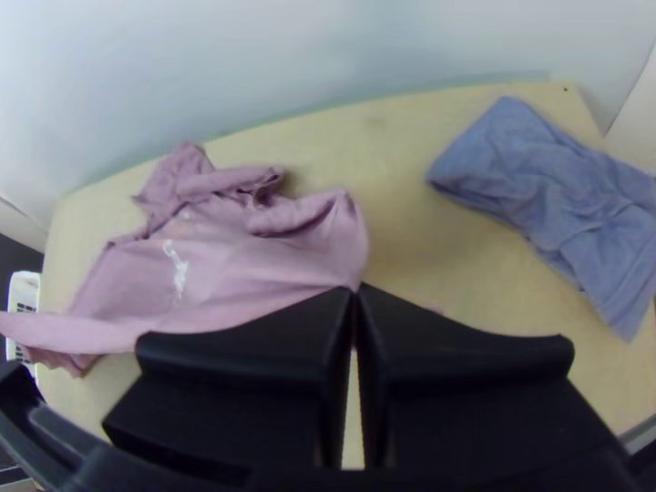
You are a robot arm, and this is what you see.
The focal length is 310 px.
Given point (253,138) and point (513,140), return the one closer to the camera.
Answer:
Point (513,140)
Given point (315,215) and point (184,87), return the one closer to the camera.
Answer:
Point (315,215)
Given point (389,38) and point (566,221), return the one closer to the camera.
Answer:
Point (566,221)
